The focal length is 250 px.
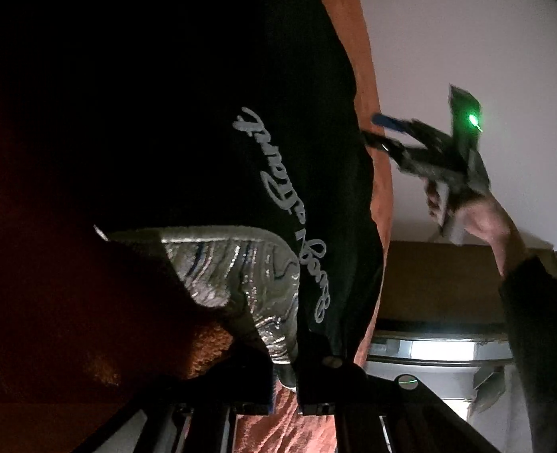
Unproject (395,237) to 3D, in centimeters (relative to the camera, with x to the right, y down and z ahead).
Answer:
(69.1, 5.6, 133.9)

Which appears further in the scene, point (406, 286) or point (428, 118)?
point (406, 286)

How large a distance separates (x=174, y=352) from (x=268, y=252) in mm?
66

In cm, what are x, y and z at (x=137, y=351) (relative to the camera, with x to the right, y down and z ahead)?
(-5.6, 4.8, 7.6)

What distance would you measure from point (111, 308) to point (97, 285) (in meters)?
0.010

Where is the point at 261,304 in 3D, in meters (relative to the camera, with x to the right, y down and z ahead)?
(-0.006, 0.025, 0.077)

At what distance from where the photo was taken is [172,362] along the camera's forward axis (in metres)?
0.089

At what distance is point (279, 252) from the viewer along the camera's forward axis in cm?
7.6

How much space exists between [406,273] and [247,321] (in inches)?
53.40

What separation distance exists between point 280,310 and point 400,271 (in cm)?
135.4

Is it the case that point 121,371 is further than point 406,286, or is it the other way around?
point 406,286

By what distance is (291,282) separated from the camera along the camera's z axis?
0.274 feet

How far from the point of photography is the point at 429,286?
1.103m

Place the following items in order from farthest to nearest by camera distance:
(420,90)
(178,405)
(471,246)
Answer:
1. (471,246)
2. (420,90)
3. (178,405)

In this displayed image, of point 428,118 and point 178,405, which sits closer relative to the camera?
point 178,405

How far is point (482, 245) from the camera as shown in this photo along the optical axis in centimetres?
107.4

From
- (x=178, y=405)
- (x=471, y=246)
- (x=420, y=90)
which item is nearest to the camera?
(x=178, y=405)

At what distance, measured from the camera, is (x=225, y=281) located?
70 millimetres

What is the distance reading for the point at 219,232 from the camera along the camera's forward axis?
6.2 centimetres

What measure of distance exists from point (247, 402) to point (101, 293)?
0.200 ft

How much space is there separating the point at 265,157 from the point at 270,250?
0.046 metres

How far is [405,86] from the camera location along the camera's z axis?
2.595 ft

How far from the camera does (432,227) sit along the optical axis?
1172 mm
